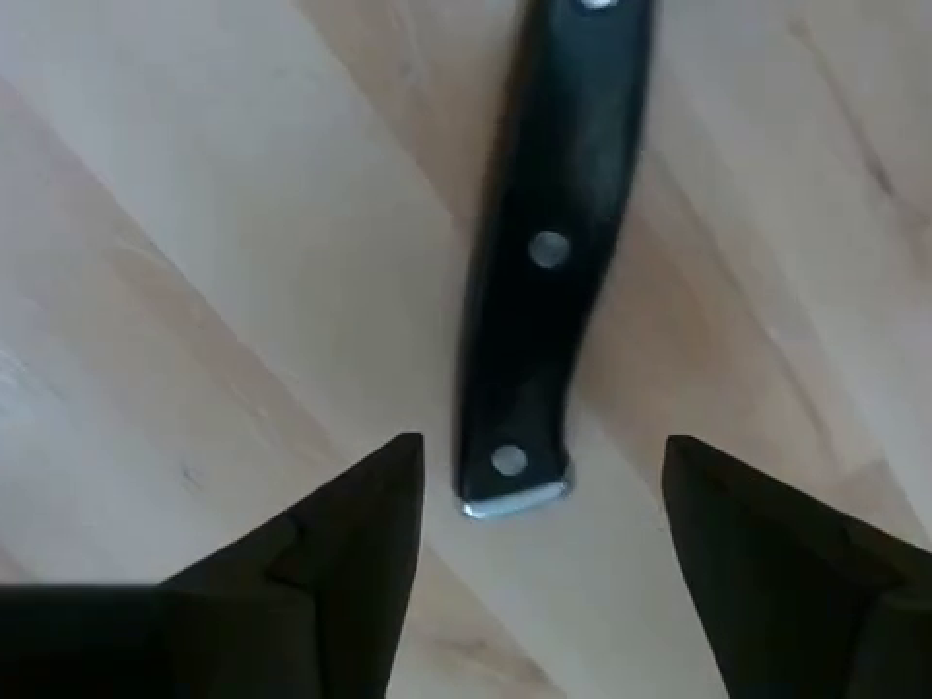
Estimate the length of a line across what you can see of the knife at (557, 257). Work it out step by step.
Actual span ~ 2.2 cm
Edge pixels: (478, 242), (606, 267)
Span in the image = sqrt((606 - 478)**2 + (267 - 242)**2) = 130 px
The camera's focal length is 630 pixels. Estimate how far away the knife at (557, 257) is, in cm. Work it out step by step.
Depth = focal length * actual span / span in the image = 630 * 2.2 / 130 = 10.7 cm
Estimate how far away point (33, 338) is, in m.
0.11
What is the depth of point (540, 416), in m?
0.12
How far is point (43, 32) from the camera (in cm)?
9.7
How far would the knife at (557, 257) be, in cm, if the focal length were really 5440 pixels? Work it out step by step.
Depth = focal length * actual span / span in the image = 5440 * 2.2 / 130 = 92.1 cm
